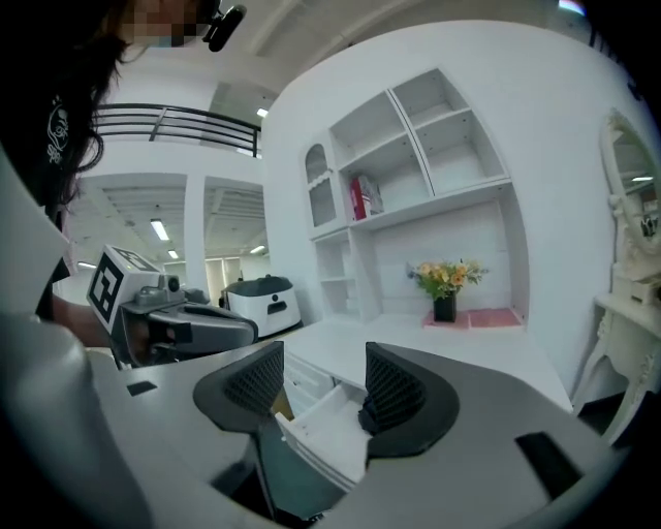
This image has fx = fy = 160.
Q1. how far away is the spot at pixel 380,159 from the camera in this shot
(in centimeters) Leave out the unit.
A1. 69.4

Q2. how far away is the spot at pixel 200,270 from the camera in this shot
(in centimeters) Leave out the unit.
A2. 126.6

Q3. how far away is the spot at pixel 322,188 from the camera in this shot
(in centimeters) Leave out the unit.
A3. 84.9

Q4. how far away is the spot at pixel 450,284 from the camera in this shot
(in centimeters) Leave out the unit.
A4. 48.8

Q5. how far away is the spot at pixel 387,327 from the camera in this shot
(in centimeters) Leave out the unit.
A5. 69.7

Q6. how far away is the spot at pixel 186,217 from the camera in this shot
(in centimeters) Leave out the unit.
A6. 121.0

